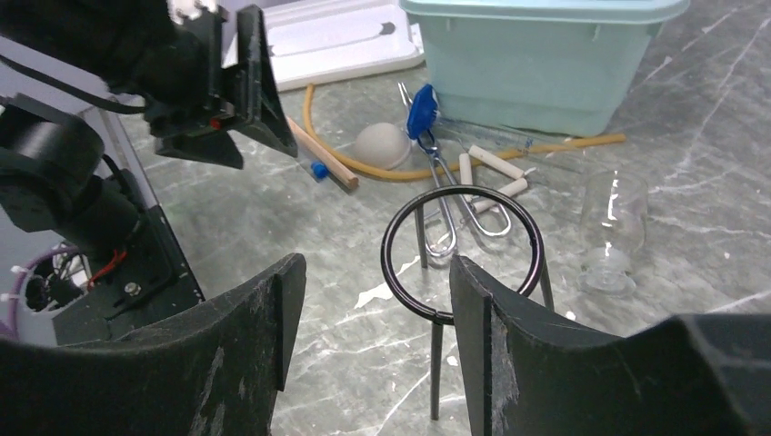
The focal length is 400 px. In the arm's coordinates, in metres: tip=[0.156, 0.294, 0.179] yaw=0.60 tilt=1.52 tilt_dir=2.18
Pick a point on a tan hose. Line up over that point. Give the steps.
Tan hose: at (395, 176)
Going straight down, the gripper lands at: (425, 384)
Error right in the picture: about -0.021 m
Error up in the picture: about 0.197 m
Picture right, in the arm's axes = (cos(yaw), sin(yaw)) = (cos(0.60), sin(0.60)) = (0.825, 0.565)
Picture up, in the arm's axes = (-sin(yaw), cos(yaw)) = (-0.565, 0.825)
Move = error right * picture right + error up * picture up = -0.021 * (0.825, 0.565) + 0.197 * (-0.565, 0.825) = (-0.129, 0.151) m
Goal = tip + move = (0.156, 0.294) + (-0.129, 0.151) = (0.027, 0.445) m
Length of the move = sqrt((-0.129)^2 + 0.151^2) = 0.199 m
Lined up before moving (within 0.02 m)? 0.199 >= 0.02, so no
